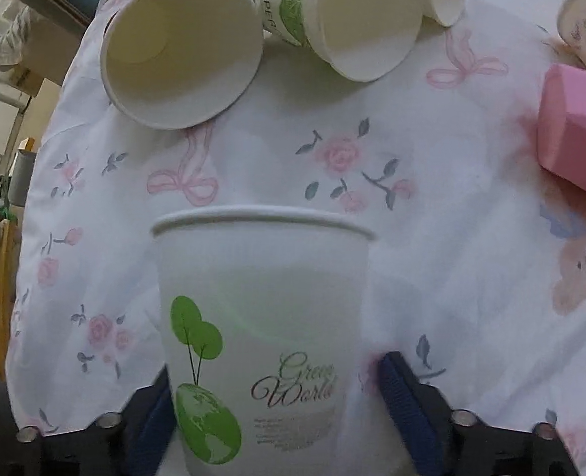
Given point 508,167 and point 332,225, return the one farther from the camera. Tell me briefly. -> Farther: point 508,167
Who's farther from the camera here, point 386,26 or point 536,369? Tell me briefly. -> Point 386,26 is further away.
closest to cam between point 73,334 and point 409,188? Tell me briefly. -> Point 409,188, it seems.
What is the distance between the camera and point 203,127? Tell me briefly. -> The camera is 6.6 inches from point 203,127.
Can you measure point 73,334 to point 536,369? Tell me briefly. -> ~9.3 inches
